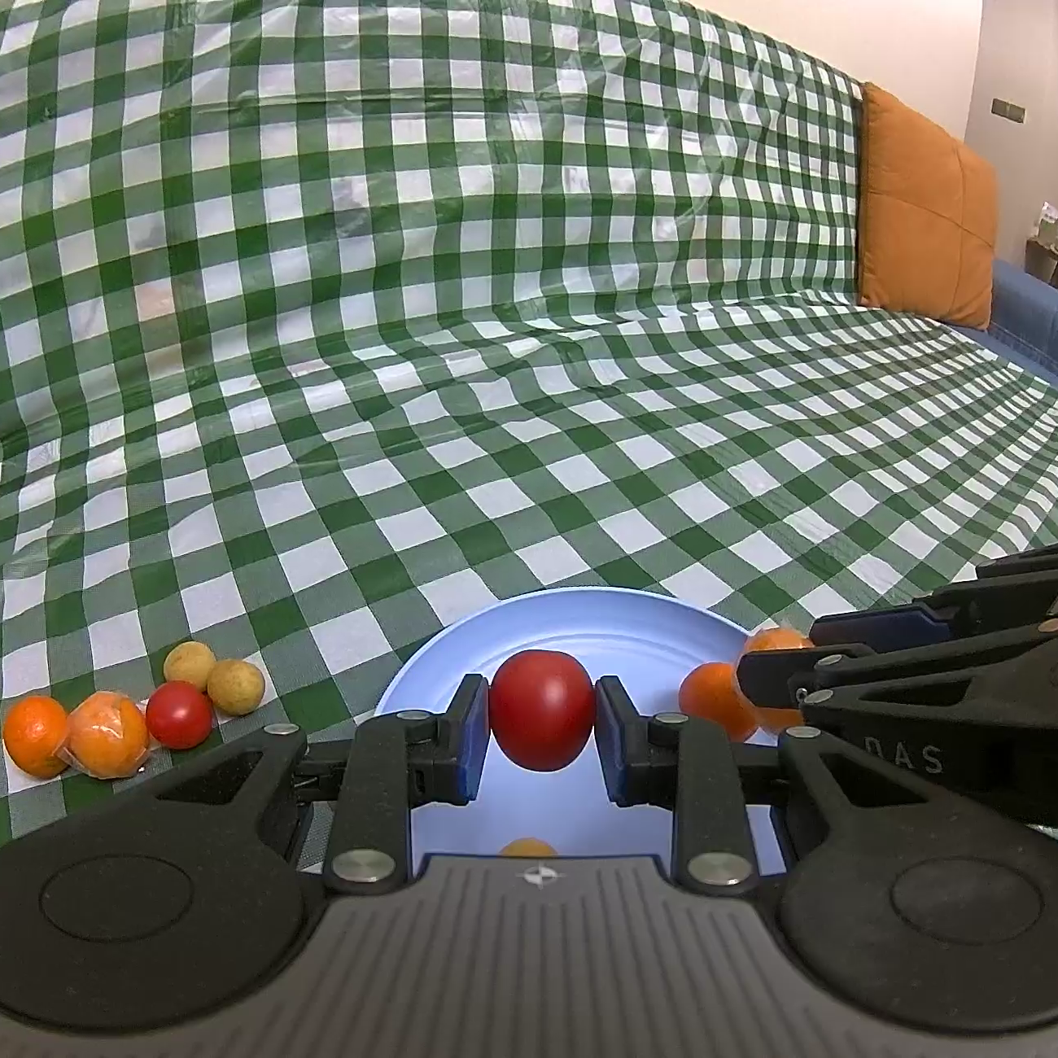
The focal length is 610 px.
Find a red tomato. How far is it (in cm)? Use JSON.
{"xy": [541, 710], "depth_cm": 14.2}
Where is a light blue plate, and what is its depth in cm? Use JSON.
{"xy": [561, 622], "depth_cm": 29.0}
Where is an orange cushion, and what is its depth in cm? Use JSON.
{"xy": [924, 203], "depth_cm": 81.9}
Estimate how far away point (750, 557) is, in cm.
36.4
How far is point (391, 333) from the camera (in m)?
0.54
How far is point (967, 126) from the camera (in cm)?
133.6
